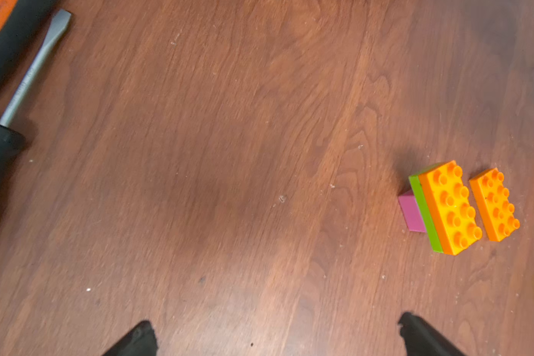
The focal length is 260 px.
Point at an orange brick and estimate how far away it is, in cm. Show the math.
Location: (487, 184)
Edge pixels: (484, 172), (506, 236)
Size in the image = √((506 - 484)² + (236 - 172)²) = 68 px
Actual size ≈ 6.3 cm
Depth = focal length × actual size / size in the image = 260 × 6.3 / 68 = 24.1 cm
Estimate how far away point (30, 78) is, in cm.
14.5
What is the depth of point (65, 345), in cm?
15.1
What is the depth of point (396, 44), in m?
0.245
